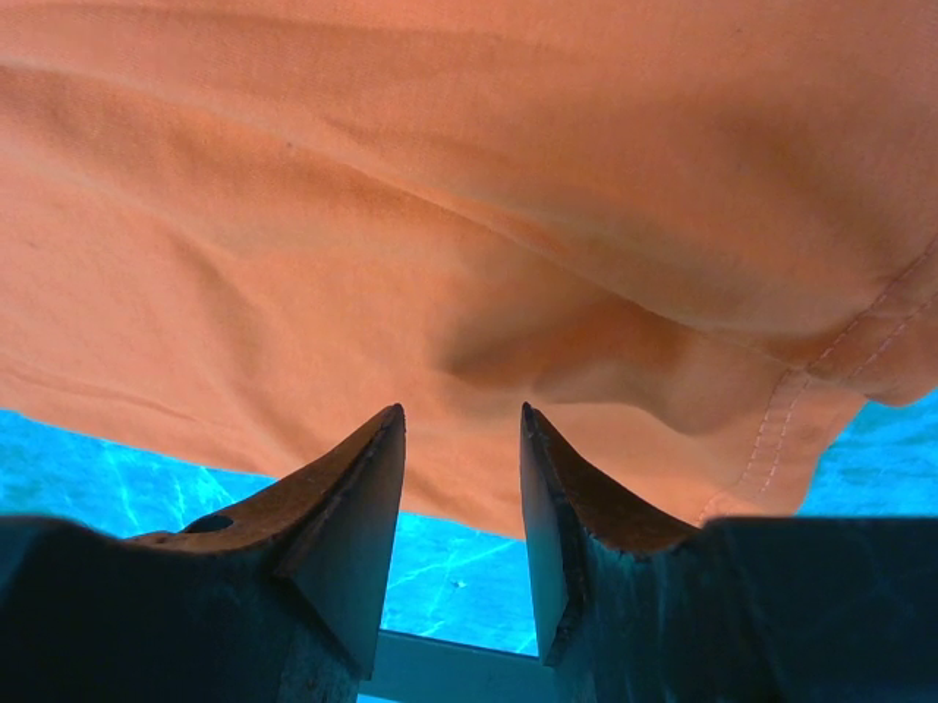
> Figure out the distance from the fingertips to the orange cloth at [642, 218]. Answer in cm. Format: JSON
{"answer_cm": 7}
